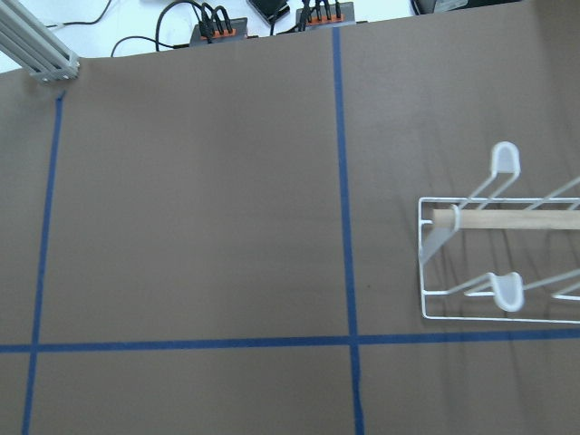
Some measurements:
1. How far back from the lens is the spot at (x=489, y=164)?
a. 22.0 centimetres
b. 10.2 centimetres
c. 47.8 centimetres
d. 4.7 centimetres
c.
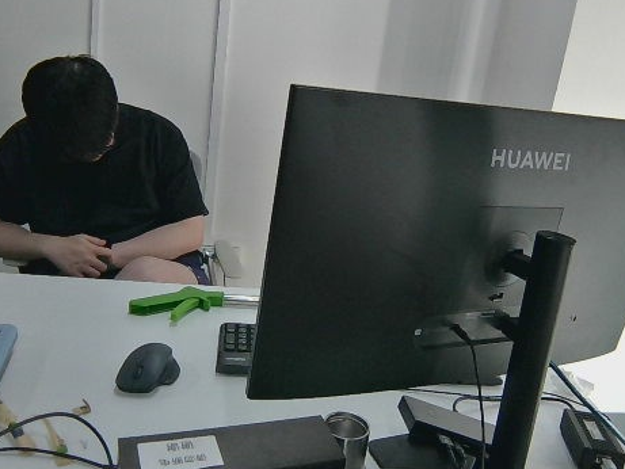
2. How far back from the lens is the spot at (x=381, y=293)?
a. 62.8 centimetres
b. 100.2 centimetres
a.
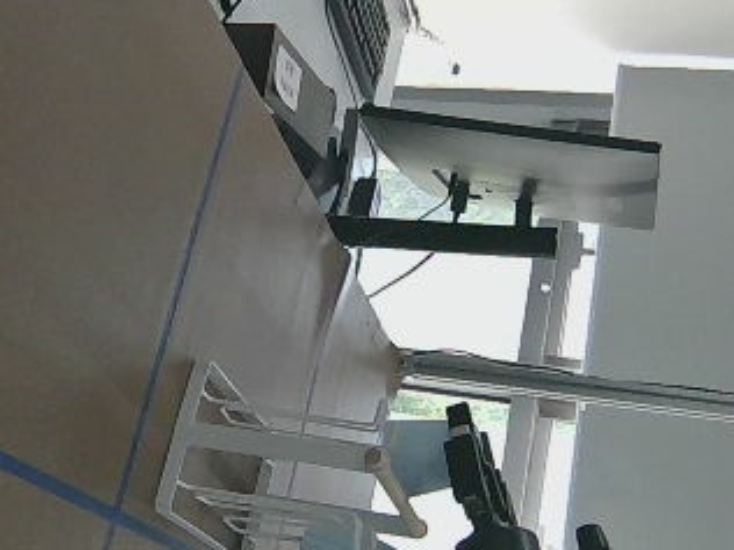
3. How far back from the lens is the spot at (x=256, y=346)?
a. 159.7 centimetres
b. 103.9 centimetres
b.
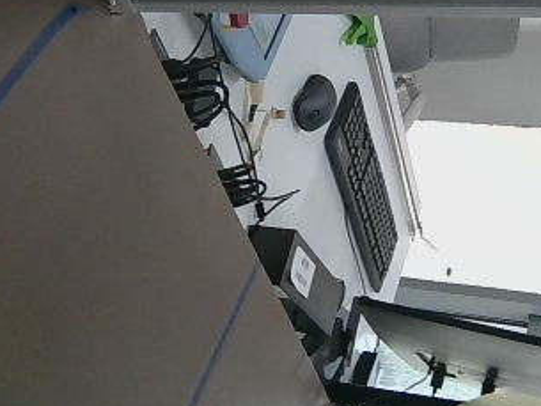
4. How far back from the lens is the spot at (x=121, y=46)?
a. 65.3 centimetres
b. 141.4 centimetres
a.
